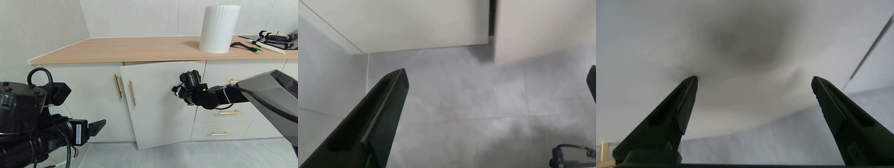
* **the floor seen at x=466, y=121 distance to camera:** 79 centimeters
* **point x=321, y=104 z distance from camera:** 63 centimeters
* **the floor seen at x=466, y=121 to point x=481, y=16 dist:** 35 centimeters
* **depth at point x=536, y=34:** 67 centimeters
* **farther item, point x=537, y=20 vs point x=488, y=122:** point x=488, y=122
